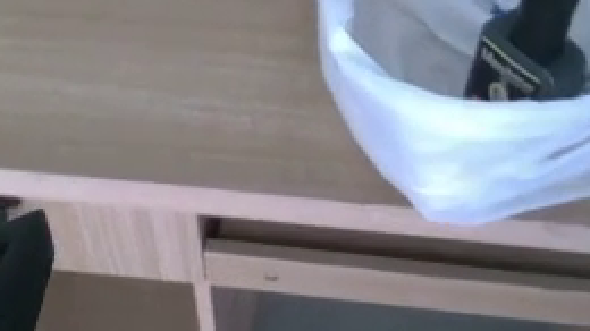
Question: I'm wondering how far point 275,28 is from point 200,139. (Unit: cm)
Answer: Approx. 13.2 centimetres.

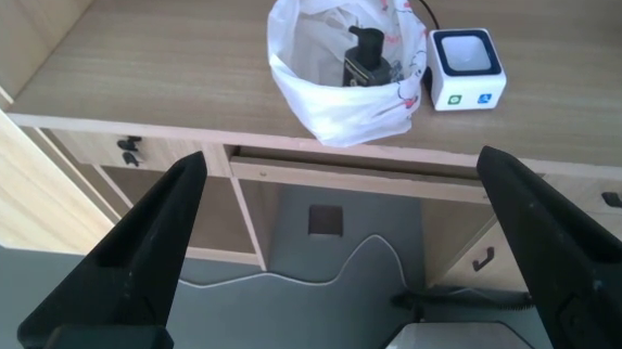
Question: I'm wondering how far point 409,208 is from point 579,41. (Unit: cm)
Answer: Approx. 70.2 centimetres.

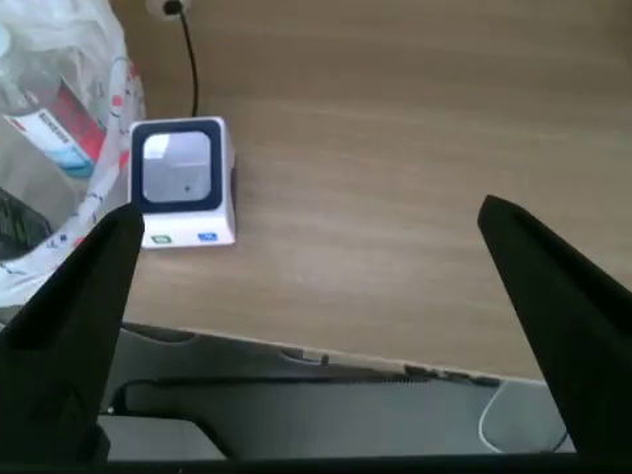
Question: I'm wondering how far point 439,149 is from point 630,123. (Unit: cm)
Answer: Approx. 19.8 centimetres.

